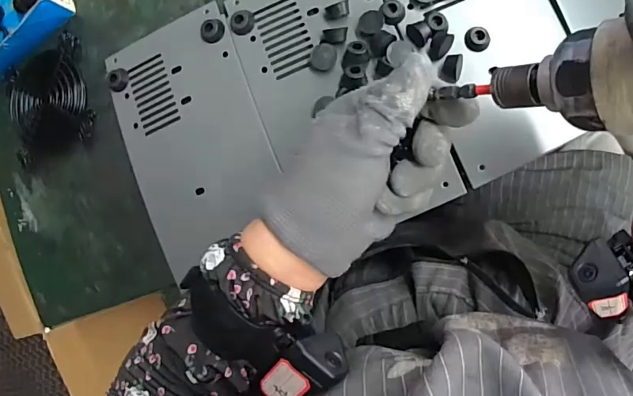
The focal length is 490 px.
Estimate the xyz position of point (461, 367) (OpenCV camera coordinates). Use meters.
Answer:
(0.070, 0.088, 0.230)

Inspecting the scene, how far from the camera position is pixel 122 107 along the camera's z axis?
0.371 meters

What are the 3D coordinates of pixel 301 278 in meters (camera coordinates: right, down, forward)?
(-0.009, 0.046, 0.274)

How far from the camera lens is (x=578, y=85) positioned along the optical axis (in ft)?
0.468

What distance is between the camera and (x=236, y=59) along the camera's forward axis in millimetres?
351

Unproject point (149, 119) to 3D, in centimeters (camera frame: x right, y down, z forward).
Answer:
(-13.4, -5.8, 36.8)

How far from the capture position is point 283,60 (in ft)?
1.131

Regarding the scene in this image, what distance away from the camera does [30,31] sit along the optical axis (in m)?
0.353

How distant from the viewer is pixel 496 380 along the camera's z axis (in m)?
0.225

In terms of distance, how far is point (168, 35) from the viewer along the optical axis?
0.361m

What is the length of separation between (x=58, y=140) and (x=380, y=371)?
0.328 metres

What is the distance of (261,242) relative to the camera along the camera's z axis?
26.1 centimetres

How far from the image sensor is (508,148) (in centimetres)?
32.3
